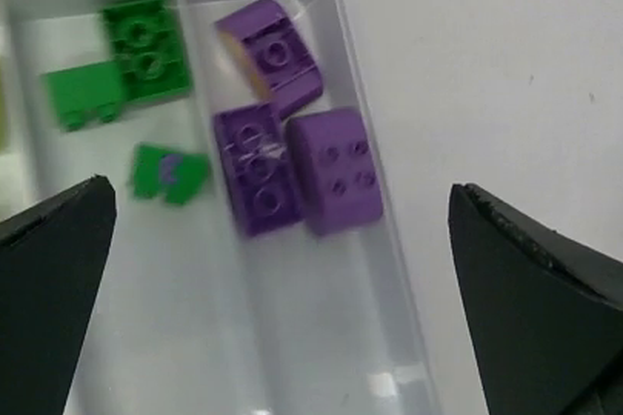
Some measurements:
Operator: If this image were rotated 180 degrees, on which side of the purple brick @ x=260, y=36 would the green brick @ x=140, y=25 be, right or left?
Robot: Right.
Operator: If the goal is to get the green brick @ x=140, y=25 farther from the photo's vertical midline, should I tap its left or right side?
Robot: Right.
